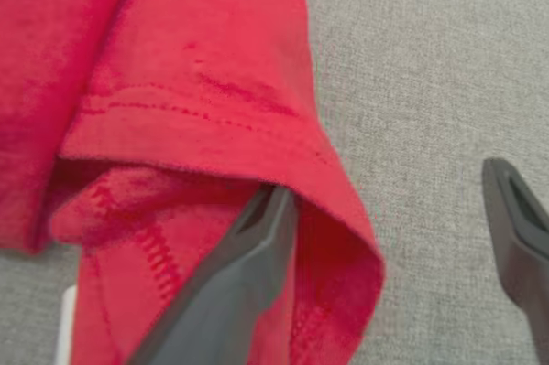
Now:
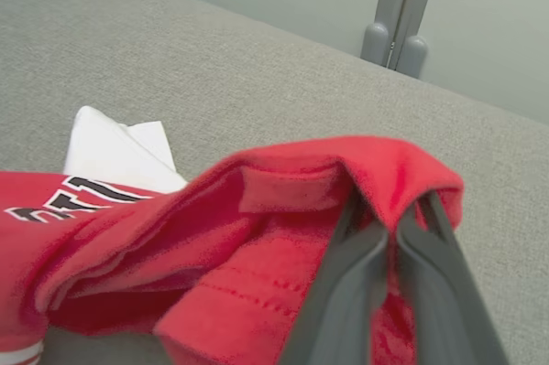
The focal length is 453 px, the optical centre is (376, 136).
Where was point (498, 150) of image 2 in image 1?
out of view
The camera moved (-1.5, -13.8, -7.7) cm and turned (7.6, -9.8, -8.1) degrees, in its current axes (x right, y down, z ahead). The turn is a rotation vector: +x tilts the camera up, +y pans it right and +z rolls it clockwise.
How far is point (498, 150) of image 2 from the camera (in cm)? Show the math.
In image 1: out of view, so can't triangulate
Depth ≈ 39.9 cm
